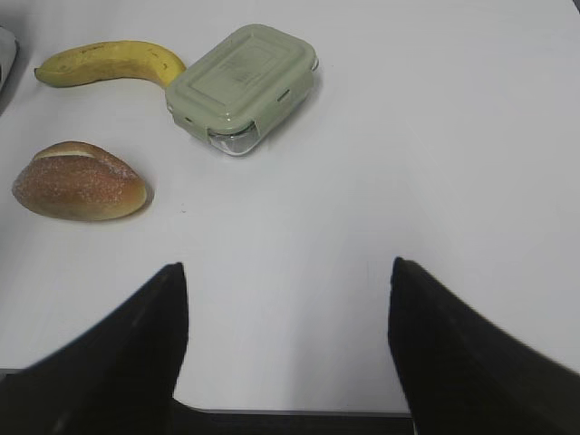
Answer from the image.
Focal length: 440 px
Input: Range to the spot at (135, 143)?
Output: 46 centimetres
Input: Which object, the spot at (115, 114) or the spot at (289, 196), has more distance to the camera?
Output: The spot at (115, 114)
Input: what is distance of the spot at (443, 231) to the camera
Output: 37 centimetres
Input: Hey, which is nearer the camera, the spot at (133, 120) or the spot at (57, 50)?
Output: The spot at (133, 120)
Input: i need the depth for the spot at (369, 370)
Output: 32 centimetres
Input: What distance is there between the spot at (289, 196) and the spot at (133, 120)?
Output: 20 centimetres
